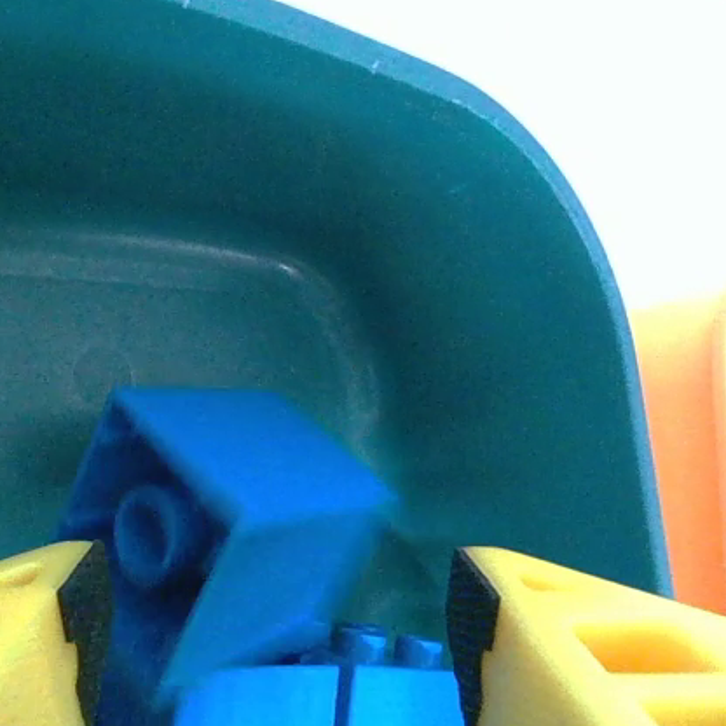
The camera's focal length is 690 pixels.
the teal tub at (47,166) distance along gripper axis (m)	0.043
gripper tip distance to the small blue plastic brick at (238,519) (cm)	1.1
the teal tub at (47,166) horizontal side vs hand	left
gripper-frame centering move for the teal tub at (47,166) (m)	left: 0.038 / up: 0.046
